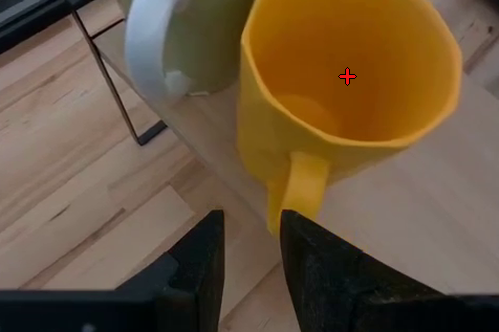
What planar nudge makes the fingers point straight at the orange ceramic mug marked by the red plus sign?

Jog 5.7 centimeters right and 3.9 centimeters up.

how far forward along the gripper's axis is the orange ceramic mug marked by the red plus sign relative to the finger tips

Estimated 9.8 centimeters.

